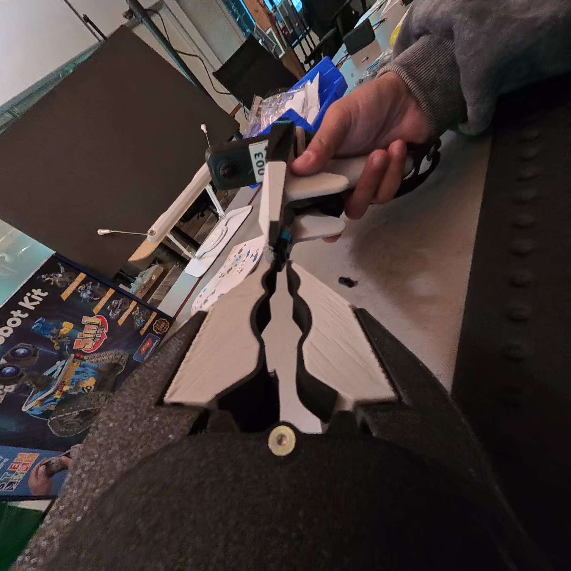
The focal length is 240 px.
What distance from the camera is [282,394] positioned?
218mm

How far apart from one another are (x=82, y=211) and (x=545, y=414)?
619 mm

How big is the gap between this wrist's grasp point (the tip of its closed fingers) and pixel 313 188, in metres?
0.06

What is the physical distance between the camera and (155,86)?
0.49 metres

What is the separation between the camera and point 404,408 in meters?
0.06

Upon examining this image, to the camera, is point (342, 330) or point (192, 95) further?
point (192, 95)

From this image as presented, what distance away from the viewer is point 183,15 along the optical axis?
380.8 cm

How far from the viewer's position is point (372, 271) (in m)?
0.23

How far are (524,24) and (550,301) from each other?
0.20m

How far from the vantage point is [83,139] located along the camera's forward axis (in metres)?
0.45

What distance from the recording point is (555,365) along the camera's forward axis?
0.11 m

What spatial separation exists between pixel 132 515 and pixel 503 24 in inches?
12.51

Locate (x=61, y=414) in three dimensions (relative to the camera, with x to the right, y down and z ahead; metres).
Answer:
(-0.354, 0.204, 0.378)

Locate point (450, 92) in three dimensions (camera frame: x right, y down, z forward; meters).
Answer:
(0.141, -0.165, 0.204)

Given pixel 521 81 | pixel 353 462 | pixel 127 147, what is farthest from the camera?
pixel 127 147

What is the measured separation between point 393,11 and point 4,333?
139.2 centimetres

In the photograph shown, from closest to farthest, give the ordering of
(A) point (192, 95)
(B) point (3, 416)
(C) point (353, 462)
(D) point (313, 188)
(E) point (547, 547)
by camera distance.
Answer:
(C) point (353, 462) < (E) point (547, 547) < (D) point (313, 188) < (B) point (3, 416) < (A) point (192, 95)

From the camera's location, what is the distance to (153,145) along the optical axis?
1.581 feet

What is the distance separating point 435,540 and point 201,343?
0.230 feet

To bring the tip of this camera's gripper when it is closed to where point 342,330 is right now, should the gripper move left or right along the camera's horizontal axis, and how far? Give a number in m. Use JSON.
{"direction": "right", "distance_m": 0.020}

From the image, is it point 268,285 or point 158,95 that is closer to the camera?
point 268,285

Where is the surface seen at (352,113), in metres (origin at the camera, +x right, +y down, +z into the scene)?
(0.054, -0.138, 0.192)

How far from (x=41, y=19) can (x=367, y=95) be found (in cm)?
483.4

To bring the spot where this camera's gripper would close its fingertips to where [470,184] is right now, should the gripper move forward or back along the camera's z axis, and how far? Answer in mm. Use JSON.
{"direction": "forward", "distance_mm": 63}

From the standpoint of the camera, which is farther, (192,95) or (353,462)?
(192,95)

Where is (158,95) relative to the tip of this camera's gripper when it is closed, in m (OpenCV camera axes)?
(-0.261, -0.377, 0.340)

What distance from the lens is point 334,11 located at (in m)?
2.38
